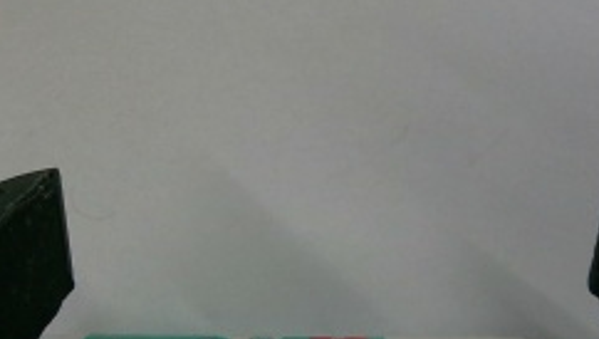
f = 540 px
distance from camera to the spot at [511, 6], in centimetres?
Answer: ~16.6 cm
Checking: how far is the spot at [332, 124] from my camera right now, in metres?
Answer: ~0.148 m
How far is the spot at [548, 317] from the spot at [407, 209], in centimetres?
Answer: ~3.8 cm
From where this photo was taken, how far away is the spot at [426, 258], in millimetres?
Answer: ~128 mm
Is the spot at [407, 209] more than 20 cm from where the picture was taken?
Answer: no
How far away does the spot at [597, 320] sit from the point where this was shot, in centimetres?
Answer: ~11.9 cm
